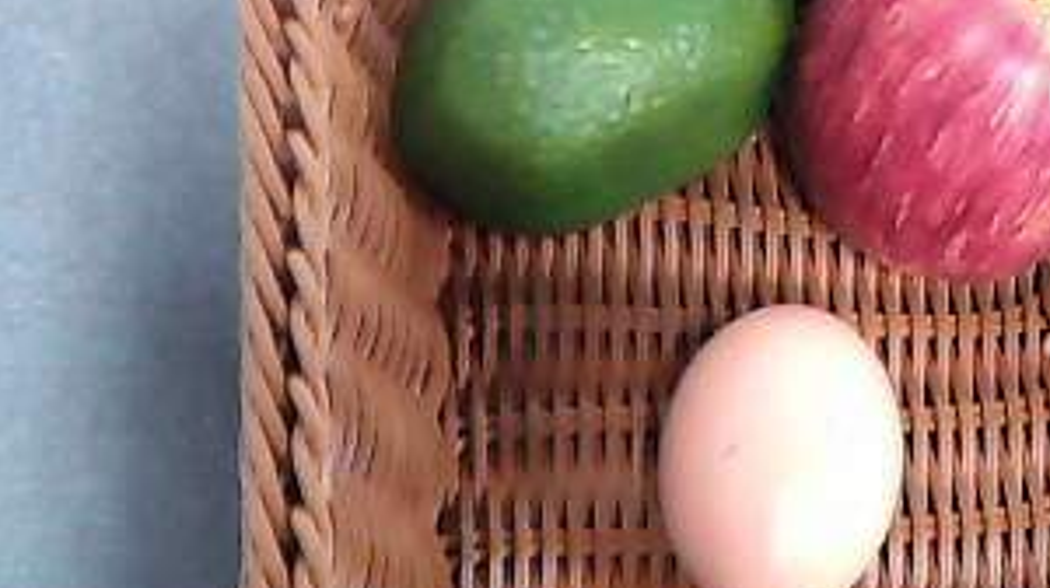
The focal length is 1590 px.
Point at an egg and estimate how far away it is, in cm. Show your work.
Pixel: (785, 435)
Opposite edges: (659, 463), (901, 463)
Size in pixels = 901 − 659 = 242 px
True size ≈ 4.3 cm
Depth = focal length × true size / size in pixels = 1590 × 4.3 / 242 = 28.3 cm
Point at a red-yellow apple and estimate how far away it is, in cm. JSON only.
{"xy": [995, 57], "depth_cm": 27.3}
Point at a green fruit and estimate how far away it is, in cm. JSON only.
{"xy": [589, 64], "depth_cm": 27.6}
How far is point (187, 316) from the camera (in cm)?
31.1
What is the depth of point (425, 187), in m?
0.303
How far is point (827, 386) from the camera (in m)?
0.280
